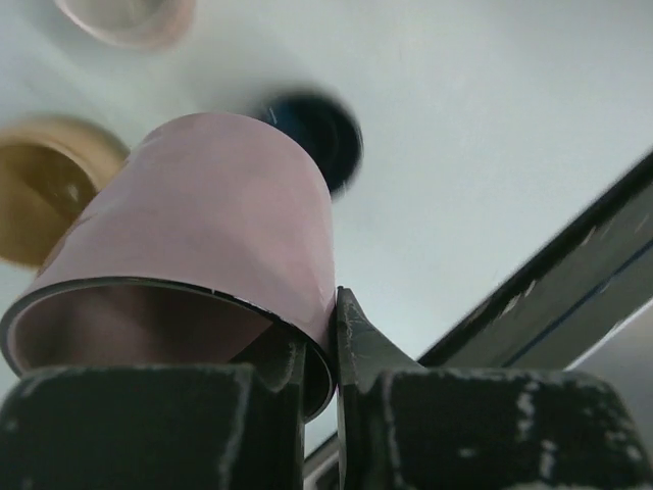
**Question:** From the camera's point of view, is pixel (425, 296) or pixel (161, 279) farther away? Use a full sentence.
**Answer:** Between pixel (425, 296) and pixel (161, 279), the one that lies farther from the camera is pixel (425, 296).

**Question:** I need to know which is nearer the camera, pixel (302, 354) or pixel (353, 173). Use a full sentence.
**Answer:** Of pixel (302, 354) and pixel (353, 173), nearest the camera position is pixel (302, 354).

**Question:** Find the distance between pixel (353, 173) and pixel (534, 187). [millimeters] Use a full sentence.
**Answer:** In the real scene, pixel (353, 173) and pixel (534, 187) are separated by 196 mm, point to point.

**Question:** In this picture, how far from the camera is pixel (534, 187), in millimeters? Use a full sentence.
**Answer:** The estimated depth of pixel (534, 187) from the camera is 370 mm.

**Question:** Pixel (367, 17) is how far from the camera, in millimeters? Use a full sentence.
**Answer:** The camera is separated from pixel (367, 17) by 301 mm.

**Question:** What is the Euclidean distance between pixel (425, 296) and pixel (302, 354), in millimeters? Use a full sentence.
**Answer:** In the real scene, pixel (425, 296) and pixel (302, 354) are separated by 326 mm, point to point.

